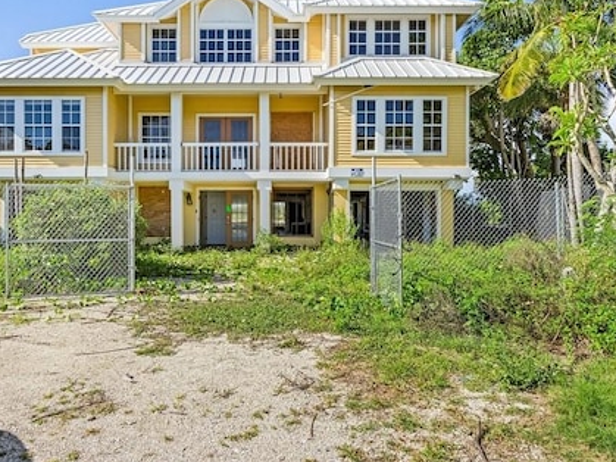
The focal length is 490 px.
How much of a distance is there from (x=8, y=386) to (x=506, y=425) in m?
4.52

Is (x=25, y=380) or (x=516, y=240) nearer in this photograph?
(x=25, y=380)

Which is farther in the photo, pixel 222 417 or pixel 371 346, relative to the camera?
pixel 371 346

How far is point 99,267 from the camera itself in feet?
29.7

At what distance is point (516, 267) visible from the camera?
25.7 feet

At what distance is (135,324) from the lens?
6.99 meters

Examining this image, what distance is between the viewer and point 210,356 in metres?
5.61

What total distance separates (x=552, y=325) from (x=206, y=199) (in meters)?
13.8

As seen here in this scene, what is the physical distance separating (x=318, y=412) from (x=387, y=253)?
4018 millimetres

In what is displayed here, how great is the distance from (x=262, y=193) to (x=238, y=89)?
3.40 m

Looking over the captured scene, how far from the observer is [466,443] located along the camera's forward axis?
3665 millimetres

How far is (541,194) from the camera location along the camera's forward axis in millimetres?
12697

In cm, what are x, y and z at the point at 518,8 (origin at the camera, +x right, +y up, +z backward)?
(778, 826, -1789)

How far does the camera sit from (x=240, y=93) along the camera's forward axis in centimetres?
1591

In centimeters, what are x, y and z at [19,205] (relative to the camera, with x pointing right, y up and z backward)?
(-509, 46, -856)

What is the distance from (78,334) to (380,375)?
4066 millimetres

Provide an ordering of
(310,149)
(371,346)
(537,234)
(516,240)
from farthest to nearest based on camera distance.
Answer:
1. (310,149)
2. (537,234)
3. (516,240)
4. (371,346)

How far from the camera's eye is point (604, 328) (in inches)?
217

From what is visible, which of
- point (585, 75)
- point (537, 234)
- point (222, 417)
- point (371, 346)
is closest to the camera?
point (222, 417)

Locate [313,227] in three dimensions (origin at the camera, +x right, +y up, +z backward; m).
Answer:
(0.21, 0.15, -17.26)

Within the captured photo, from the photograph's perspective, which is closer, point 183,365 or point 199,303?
point 183,365

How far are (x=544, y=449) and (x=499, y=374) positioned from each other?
4.47ft

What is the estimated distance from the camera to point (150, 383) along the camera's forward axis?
4.81 m
